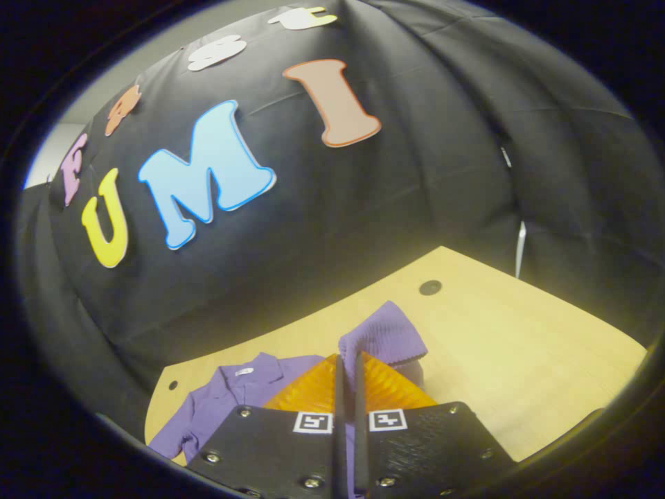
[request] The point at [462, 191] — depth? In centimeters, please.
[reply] 49.9 centimeters
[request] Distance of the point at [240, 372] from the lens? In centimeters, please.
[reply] 42.1 centimeters
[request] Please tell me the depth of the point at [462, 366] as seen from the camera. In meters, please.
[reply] 0.251 meters
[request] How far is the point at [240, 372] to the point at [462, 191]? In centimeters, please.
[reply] 76.1 centimeters
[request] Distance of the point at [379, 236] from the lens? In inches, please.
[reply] 21.7 inches
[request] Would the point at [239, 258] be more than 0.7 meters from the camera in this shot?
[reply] no
